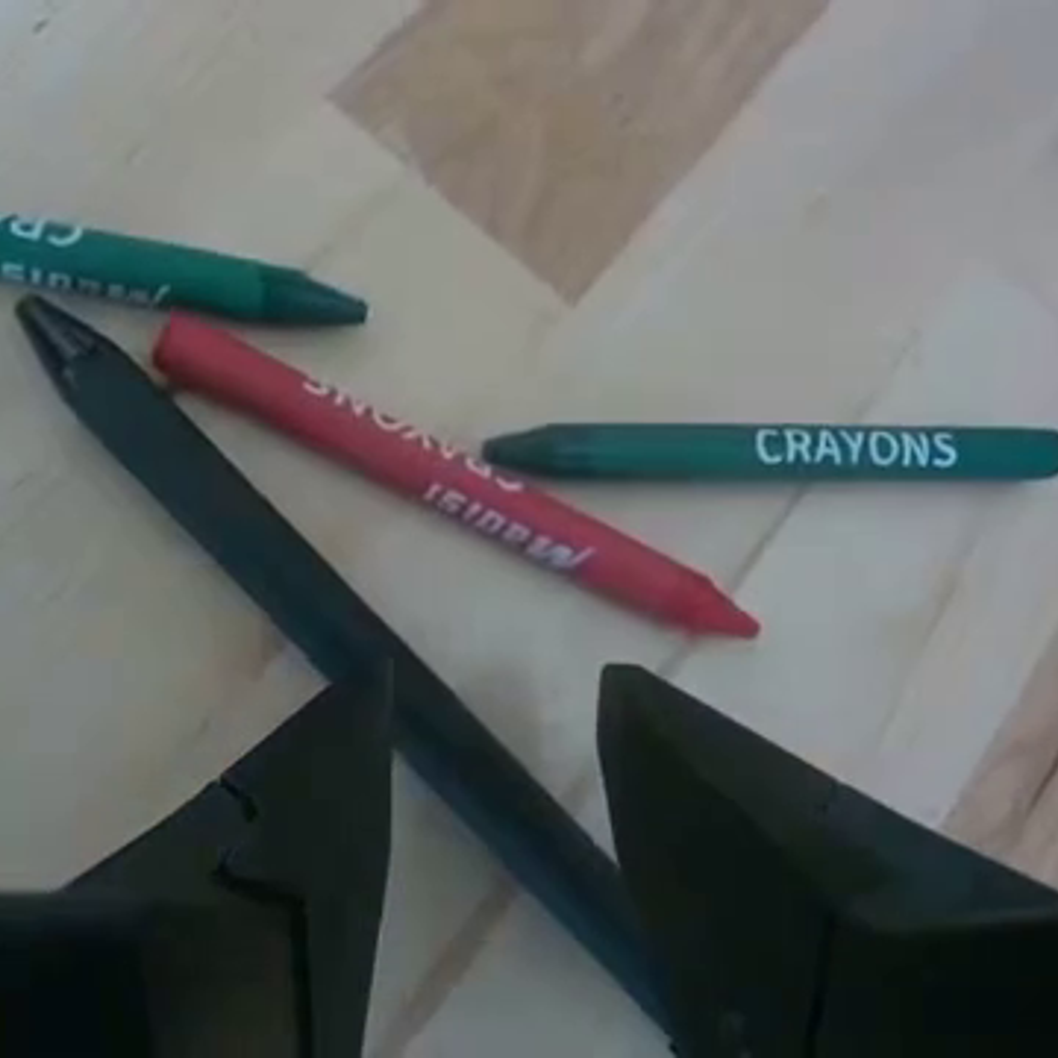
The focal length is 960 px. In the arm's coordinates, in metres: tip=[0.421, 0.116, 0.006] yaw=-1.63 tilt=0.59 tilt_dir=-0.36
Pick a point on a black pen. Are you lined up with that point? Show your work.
Black pen: at (321, 624)
Going straight down, the gripper lands at: (472, 701)
Gap right in the image ≈ -0.020 m
Gap up in the image ≈ 0.010 m
Image right, in the arm's axes = (cos(yaw), sin(yaw)) = (cos(-1.63), sin(-1.63)) = (-0.059, -0.998)
Image up, in the arm's axes = (-sin(yaw), cos(yaw)) = (0.998, -0.059)
Move = gap right · image right + gap up · image up = -0.020 · (-0.059, -0.998) + 0.010 · (0.998, -0.059) = (0.011, 0.019) m
Goal = tip + move = (0.421, 0.116) + (0.011, 0.019) = (0.432, 0.135) m
Distance to move = √(0.011² + 0.019²) = 0.022 m
Lined up (within 0.02 m)? 0.022 ≥ 0.02, so no
